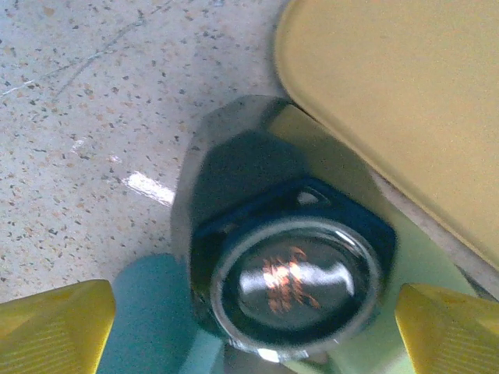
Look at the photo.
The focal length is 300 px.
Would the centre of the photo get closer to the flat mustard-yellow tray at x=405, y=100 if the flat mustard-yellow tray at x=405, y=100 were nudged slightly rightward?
no

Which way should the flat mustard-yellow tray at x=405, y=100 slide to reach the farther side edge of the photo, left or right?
left

